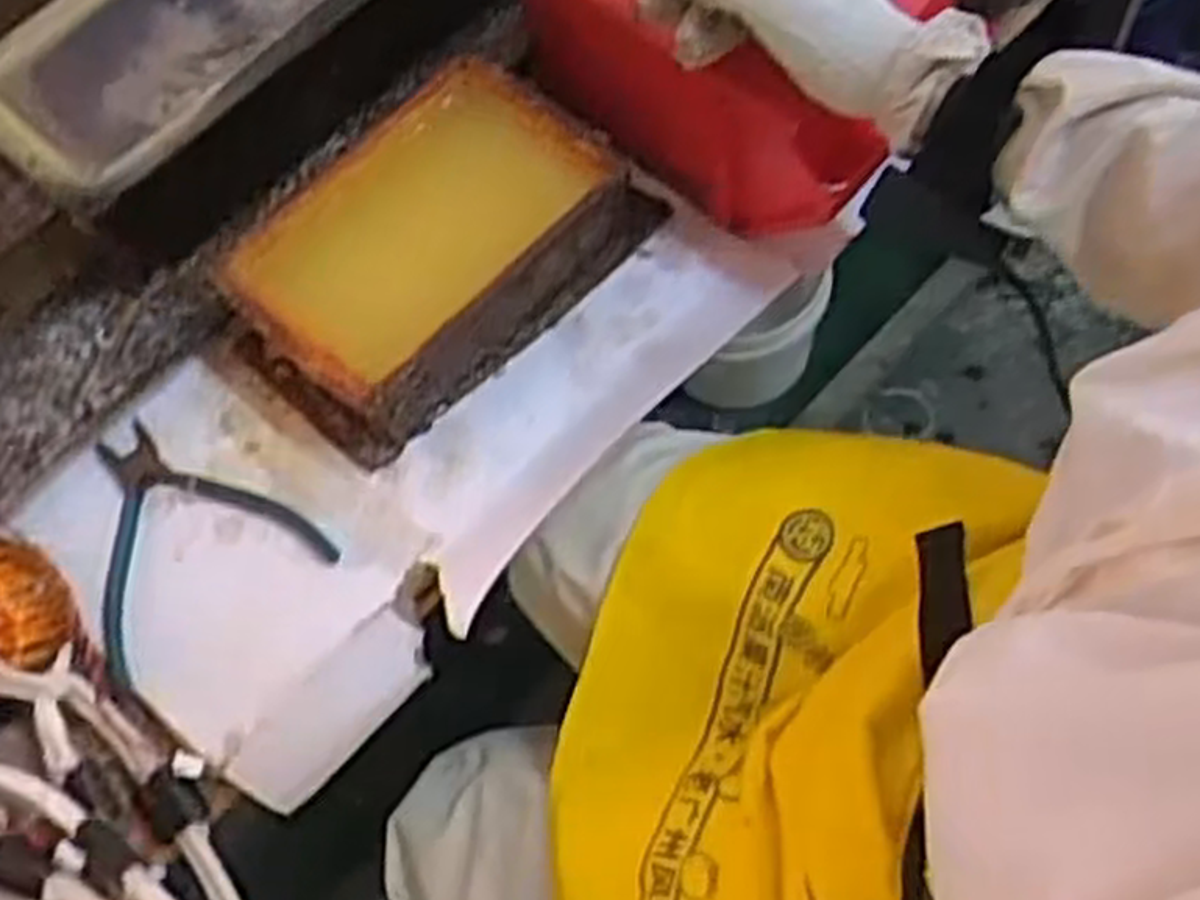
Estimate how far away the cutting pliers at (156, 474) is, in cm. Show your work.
Edges: (133, 422), (133, 692)
Real span across the view: about 14.5 cm
Span in pixels = 692 - 422 = 270 px
Focal length: about 1240 px
Depth = focal length * real span / span in pixels = 1240 * 14.5 / 270 = 66.6 cm
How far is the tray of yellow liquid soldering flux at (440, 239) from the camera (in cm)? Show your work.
Edges: (271, 385), (581, 124)
Real span across the view: about 22.9 cm
Span in pixels = sqrt((581 - 271)^2 + (385 - 124)^2) = 405 px
Depth = focal length * real span / span in pixels = 1240 * 22.9 / 405 = 70.1 cm
